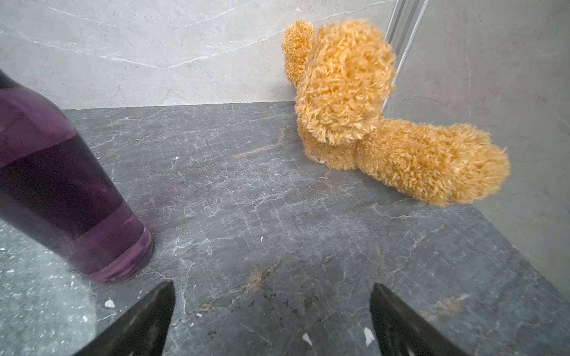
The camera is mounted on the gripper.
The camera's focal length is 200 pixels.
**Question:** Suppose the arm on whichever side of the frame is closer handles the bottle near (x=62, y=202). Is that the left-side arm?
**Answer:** yes

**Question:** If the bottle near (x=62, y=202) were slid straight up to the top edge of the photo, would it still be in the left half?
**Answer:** yes

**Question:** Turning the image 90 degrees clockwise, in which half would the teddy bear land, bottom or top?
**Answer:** bottom

